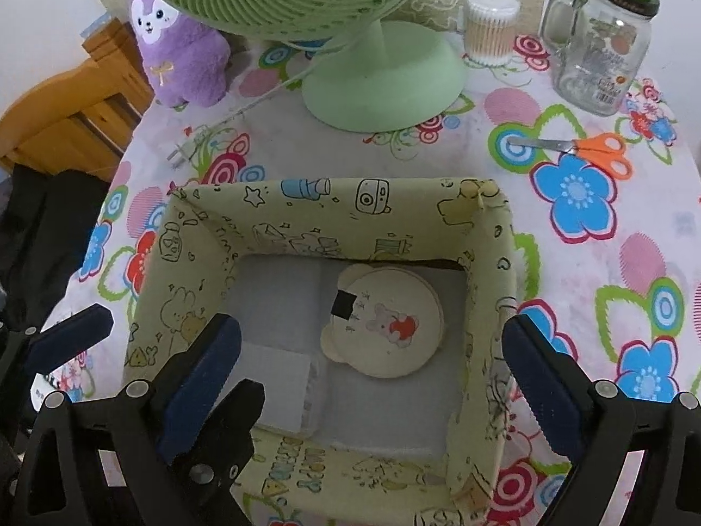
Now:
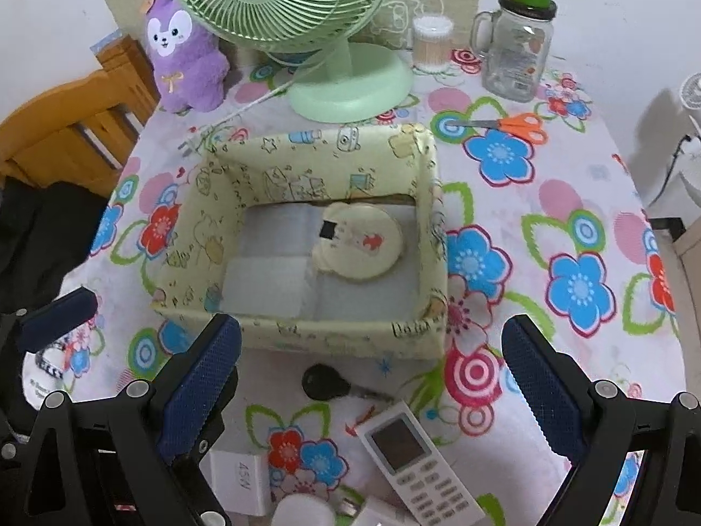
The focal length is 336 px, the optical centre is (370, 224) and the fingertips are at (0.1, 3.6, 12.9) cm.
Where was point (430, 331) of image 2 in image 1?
out of view
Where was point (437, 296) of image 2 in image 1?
[480, 483]
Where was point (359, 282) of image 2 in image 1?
[381, 381]
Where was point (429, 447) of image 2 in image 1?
out of view
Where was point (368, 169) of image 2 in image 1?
[403, 235]
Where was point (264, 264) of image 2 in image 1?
[257, 351]
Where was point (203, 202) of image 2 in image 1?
[172, 271]
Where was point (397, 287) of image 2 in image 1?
[432, 389]
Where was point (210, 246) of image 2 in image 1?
[188, 324]
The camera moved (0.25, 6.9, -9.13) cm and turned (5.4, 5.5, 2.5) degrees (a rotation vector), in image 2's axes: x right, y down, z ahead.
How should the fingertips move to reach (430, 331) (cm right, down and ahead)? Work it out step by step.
Same point in image 1: out of view, so can't triangulate
Depth by eye ≈ 17.1 cm
Right of the camera ≈ 3.2 cm
Down from the camera ≈ 5.7 cm
Offset = (right, down, depth) - fingertips = (3.2, 5.7, 17.1) - (0.1, 3.6, 12.9) = (3.1, 2.1, 4.2) cm
Is that point where the fingertips would close? no
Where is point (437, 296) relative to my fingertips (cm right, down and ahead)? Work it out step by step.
Same point in image 1: (480, 483)
Lens distortion: too large to triangulate
Depth by eye ≈ 18.0 cm
Right of the camera = (x - centre x) * depth / focal length = (437 - 370) * 18.0 / 336 = 3.6 cm
Down from the camera = (y - centre y) * depth / focal length = (296 - 224) * 18.0 / 336 = 3.9 cm
Offset = (right, down, depth) - fingertips = (3.6, 3.9, 18.0) - (0.1, 3.6, 12.9) = (3.5, 0.3, 5.1) cm
Is that point where the fingertips would close? no
